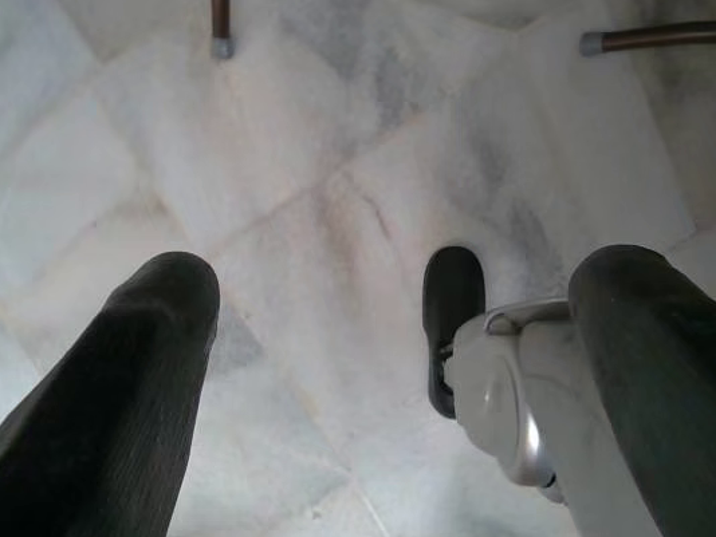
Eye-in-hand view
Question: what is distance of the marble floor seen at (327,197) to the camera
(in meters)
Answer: approximately 0.618 meters

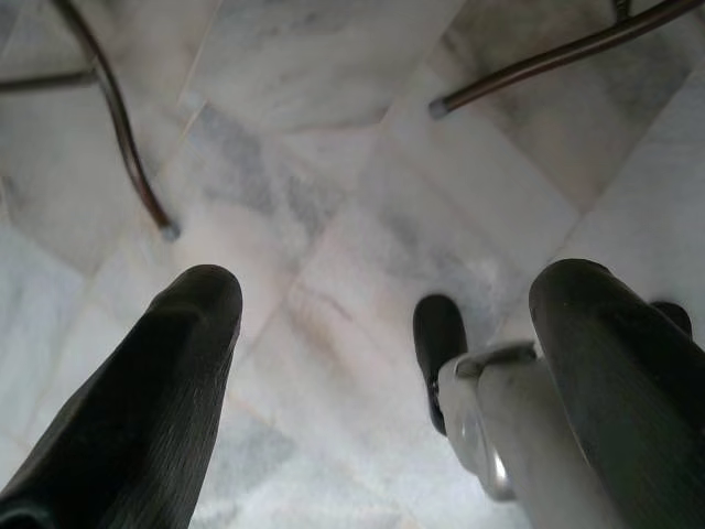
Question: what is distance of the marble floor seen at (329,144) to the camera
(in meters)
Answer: approximately 0.629 meters

